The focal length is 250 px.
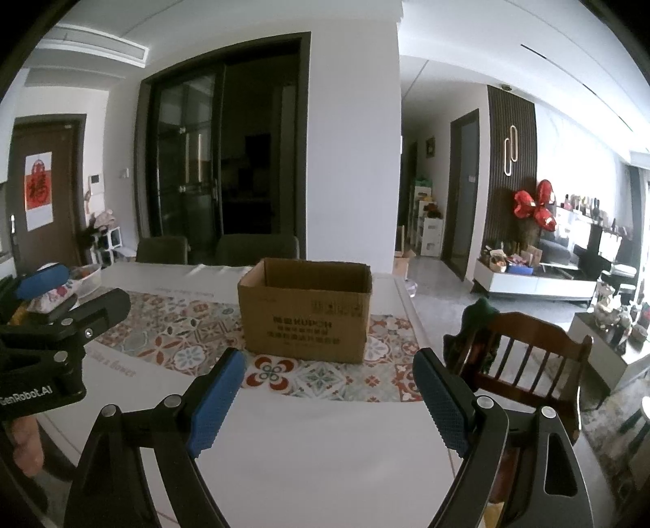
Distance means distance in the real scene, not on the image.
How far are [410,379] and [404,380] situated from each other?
0.043ft

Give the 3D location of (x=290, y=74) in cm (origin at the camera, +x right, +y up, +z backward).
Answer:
(-28.0, 149.6, -136.1)

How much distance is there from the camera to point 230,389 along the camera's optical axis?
9.7 centimetres

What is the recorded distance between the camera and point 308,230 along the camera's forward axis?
1.63 m

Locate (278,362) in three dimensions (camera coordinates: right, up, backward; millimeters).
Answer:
(-96, -158, -453)

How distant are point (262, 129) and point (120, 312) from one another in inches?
73.51

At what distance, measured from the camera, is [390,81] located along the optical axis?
3.936 ft

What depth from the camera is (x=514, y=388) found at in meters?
0.46

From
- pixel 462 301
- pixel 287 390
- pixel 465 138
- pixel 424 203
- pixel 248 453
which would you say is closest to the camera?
pixel 248 453

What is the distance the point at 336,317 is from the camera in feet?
1.35

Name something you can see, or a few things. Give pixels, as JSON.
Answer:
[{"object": "wooden chair", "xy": [528, 362]}]

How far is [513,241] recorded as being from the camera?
2145 mm

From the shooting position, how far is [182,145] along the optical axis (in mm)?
1557

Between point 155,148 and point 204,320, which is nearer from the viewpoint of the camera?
point 204,320

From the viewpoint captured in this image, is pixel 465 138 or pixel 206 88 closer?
pixel 206 88

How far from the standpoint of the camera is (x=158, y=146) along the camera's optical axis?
1.55 metres

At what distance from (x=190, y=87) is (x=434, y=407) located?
2366mm

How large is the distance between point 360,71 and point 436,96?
195.5cm
